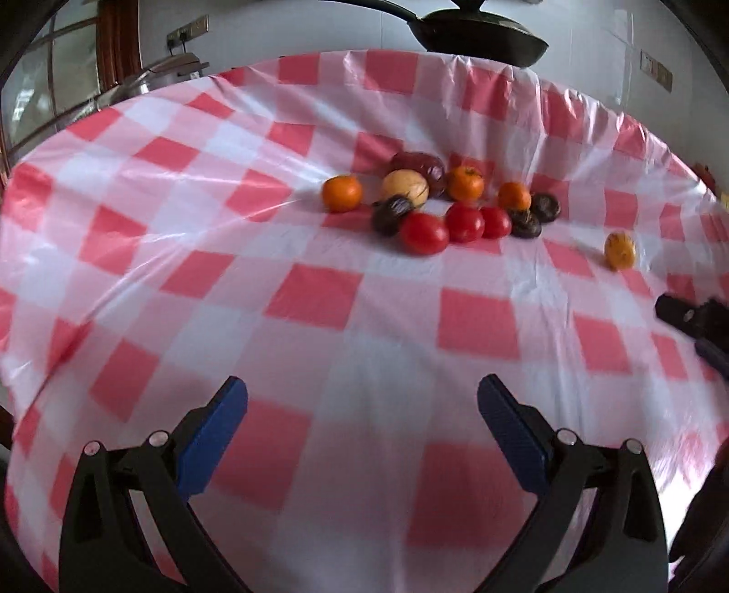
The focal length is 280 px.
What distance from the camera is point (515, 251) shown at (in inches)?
9.21

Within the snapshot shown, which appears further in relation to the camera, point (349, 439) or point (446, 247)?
point (446, 247)

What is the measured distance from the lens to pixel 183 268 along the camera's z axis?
215mm

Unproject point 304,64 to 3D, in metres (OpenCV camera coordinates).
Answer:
(-0.070, -0.279, 0.239)

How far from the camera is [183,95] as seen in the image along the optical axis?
21.5 cm

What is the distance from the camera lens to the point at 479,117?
24.1cm

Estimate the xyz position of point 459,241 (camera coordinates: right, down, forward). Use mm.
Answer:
(84, -51, 232)

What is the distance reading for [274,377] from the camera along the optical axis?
14.7cm

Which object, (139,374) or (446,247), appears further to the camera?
(446,247)

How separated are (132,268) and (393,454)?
0.257 meters

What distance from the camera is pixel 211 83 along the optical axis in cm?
24.9

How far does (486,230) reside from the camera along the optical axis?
23.9 centimetres

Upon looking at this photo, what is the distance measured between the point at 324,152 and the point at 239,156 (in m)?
0.107

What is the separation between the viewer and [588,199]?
0.841 ft

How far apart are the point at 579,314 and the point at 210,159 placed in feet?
1.198

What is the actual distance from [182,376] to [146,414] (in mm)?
37

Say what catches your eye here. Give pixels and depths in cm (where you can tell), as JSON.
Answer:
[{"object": "red-and-white checked tablecloth", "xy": [318, 297], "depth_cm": 19.1}, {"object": "lone yellow-orange fruit", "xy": [619, 250]}, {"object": "pale round fruit", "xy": [405, 185], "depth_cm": 24.0}, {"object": "black pan", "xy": [479, 33]}]
